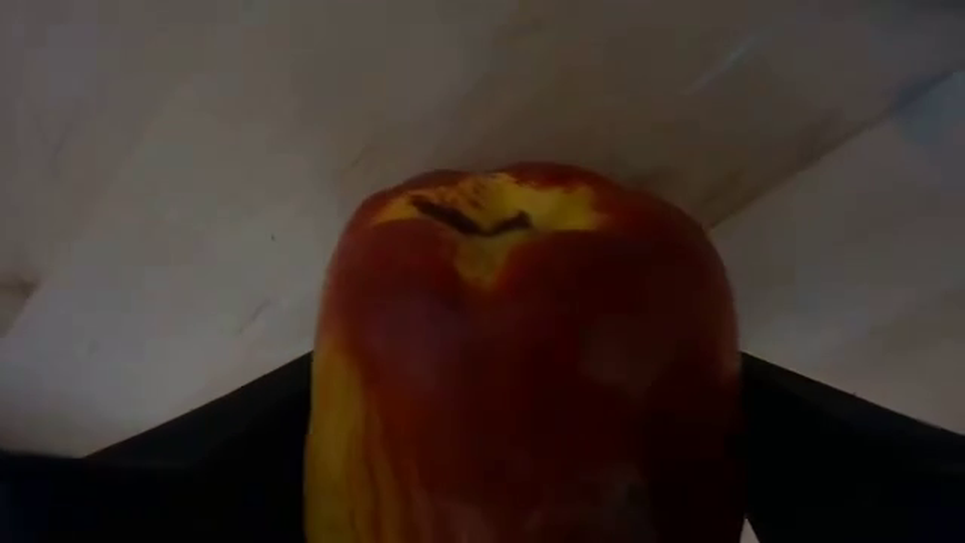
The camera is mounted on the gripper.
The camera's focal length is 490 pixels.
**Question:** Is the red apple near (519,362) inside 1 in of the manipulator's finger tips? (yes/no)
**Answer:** No

